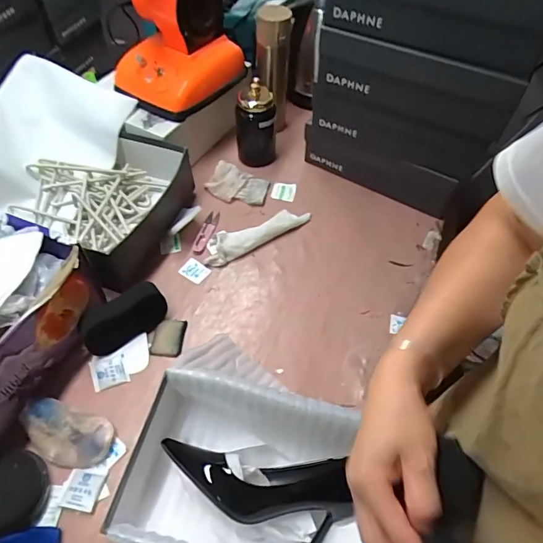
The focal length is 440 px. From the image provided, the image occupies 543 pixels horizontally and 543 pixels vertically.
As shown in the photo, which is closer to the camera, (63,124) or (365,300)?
(365,300)

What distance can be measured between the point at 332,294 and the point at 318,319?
0.173 feet

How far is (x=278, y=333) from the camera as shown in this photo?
68.0 centimetres

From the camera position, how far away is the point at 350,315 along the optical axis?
693mm

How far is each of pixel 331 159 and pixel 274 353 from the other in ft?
1.310

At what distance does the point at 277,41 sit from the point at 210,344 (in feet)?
1.858

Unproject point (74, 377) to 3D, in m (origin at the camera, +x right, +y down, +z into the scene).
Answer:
(-0.282, 0.152, 0.630)

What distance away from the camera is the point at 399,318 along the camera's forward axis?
67.5 cm

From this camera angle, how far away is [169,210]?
2.427 ft

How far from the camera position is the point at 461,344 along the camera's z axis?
1.230 feet

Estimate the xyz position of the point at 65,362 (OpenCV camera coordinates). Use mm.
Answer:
(-291, 129, 621)

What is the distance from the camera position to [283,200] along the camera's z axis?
835 millimetres

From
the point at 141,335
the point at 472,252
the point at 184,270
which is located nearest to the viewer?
the point at 472,252

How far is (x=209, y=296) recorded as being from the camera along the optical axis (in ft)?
2.327

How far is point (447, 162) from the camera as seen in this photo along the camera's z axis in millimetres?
713

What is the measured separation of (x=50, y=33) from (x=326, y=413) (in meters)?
0.947

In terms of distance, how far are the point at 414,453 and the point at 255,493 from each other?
229mm

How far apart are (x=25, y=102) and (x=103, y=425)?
0.630m

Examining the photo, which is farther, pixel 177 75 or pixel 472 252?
pixel 177 75

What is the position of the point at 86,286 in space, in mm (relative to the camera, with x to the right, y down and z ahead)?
(-255, 21, 609)

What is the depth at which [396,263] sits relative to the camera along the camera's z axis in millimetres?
747

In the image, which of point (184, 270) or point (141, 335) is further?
point (184, 270)

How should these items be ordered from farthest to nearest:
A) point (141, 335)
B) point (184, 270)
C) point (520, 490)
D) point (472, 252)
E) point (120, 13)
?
point (120, 13) > point (184, 270) > point (141, 335) > point (472, 252) > point (520, 490)
